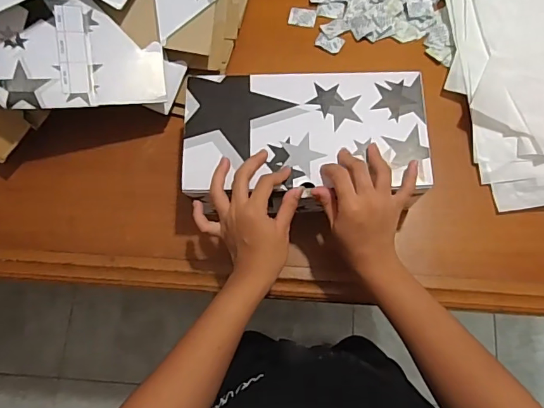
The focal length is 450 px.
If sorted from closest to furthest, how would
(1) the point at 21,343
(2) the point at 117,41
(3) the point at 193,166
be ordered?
1. (3) the point at 193,166
2. (2) the point at 117,41
3. (1) the point at 21,343

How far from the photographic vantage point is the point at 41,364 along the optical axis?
4.323 ft

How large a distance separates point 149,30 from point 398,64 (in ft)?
1.15

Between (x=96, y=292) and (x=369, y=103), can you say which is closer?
(x=369, y=103)

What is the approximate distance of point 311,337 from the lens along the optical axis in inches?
50.74

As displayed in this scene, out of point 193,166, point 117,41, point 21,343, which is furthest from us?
point 21,343

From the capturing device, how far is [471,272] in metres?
0.58

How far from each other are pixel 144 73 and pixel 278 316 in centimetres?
86.6

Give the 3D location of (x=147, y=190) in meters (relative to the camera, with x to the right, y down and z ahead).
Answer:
(-0.170, -0.019, 0.623)

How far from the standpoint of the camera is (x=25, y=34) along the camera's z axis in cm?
54.7

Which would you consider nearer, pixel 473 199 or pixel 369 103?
pixel 369 103

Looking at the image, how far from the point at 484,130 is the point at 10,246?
2.132 ft

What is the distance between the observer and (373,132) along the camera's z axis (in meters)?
0.52

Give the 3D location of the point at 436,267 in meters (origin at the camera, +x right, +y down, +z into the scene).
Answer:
(0.212, 0.081, 0.580)

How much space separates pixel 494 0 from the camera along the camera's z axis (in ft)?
2.14

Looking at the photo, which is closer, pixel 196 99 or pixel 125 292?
pixel 196 99

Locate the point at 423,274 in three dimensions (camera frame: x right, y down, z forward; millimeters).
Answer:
(194, 91, 580)

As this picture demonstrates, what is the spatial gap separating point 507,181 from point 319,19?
355mm

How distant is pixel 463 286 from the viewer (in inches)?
22.60

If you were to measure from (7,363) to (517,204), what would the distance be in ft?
4.48

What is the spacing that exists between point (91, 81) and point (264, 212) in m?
0.28

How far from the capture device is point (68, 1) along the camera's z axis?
561mm

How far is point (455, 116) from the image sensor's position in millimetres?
626
